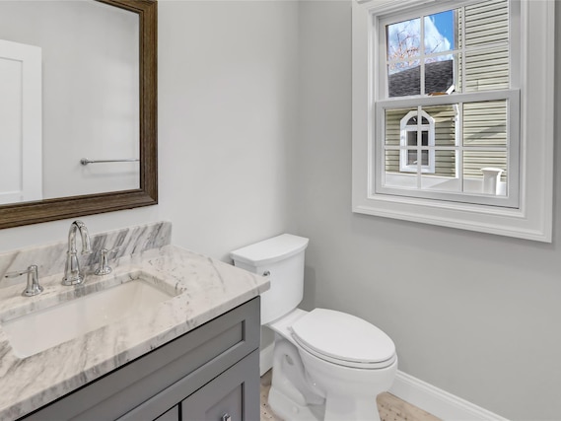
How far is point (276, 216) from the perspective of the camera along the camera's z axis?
2164 millimetres

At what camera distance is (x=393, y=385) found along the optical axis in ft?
6.58

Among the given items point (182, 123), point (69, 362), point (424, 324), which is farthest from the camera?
point (424, 324)

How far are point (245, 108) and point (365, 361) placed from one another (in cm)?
128

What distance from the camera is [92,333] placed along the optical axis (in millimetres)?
839

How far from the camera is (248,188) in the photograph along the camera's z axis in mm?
1946

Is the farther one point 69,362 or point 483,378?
point 483,378

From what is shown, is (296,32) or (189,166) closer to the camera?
(189,166)

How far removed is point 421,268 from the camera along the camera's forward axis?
1.86 m

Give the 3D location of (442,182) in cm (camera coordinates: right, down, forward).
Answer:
(79, -13, 184)

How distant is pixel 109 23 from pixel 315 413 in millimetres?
1847

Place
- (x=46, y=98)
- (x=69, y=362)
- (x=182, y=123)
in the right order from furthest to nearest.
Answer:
(x=182, y=123) > (x=46, y=98) > (x=69, y=362)

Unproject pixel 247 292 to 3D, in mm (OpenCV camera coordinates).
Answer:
(-95, 238, 1082)

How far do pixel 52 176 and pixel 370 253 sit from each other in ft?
5.00

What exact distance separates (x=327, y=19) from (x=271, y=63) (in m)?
0.40

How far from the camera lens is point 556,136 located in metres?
1.47

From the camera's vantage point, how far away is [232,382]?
106 cm

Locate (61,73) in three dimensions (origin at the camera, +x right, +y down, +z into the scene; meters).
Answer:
(-0.70, -0.44, 1.18)

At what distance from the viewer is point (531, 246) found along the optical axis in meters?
1.56

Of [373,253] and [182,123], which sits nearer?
[182,123]

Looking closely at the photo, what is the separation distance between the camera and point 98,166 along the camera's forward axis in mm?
1296

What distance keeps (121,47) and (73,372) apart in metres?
1.11

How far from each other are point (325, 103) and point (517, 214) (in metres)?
1.09
